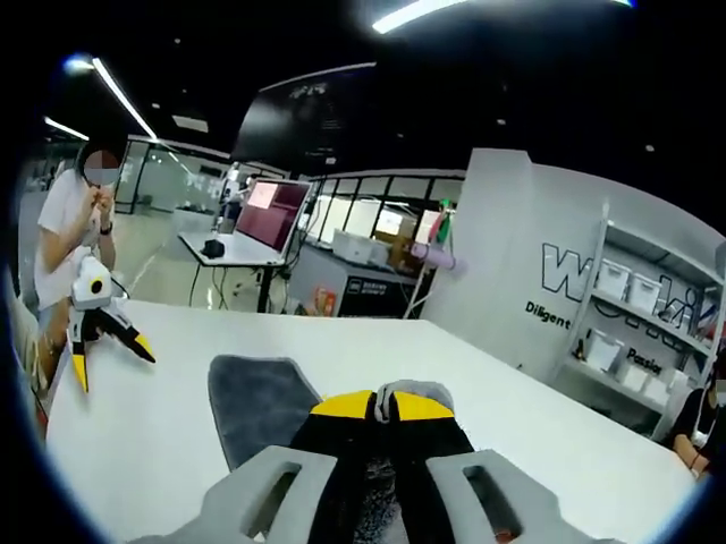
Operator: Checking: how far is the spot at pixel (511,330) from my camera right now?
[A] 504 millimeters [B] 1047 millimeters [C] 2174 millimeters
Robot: [C] 2174 millimeters
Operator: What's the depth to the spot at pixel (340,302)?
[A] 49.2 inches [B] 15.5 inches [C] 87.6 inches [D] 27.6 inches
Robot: [C] 87.6 inches
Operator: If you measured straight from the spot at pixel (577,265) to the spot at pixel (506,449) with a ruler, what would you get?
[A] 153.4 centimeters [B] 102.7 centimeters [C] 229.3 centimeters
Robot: [C] 229.3 centimeters
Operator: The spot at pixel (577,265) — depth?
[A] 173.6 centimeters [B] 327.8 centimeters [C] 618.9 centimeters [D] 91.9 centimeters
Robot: [A] 173.6 centimeters
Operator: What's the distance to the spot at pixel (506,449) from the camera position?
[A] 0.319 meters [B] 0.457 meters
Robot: [A] 0.319 meters
